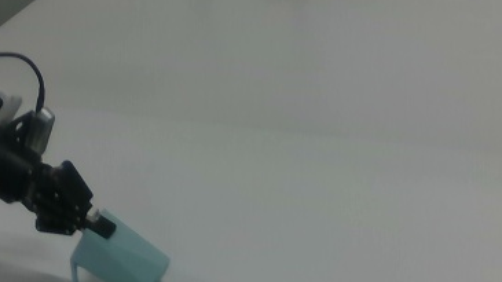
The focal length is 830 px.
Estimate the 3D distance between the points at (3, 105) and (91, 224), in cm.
18.0
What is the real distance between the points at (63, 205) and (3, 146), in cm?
10.3
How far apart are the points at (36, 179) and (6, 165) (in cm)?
4.0
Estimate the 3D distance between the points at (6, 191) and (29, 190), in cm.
3.2
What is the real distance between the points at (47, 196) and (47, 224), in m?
0.060
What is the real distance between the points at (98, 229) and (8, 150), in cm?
14.5
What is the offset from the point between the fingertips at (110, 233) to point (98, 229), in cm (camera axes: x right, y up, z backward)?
-1.4, 0.6, 1.1
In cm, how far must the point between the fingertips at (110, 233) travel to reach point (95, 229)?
2.1
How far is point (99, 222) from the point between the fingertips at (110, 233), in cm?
2.3
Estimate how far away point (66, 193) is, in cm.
99.9
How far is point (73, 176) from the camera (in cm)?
100.3
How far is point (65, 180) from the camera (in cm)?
99.2
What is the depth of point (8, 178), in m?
1.006
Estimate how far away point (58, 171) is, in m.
0.987
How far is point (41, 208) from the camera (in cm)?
103.4
